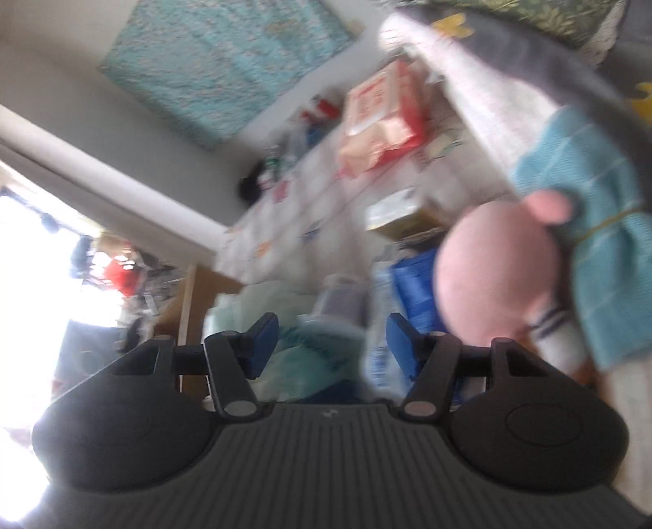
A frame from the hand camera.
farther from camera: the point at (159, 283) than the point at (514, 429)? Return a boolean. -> true
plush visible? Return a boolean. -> true
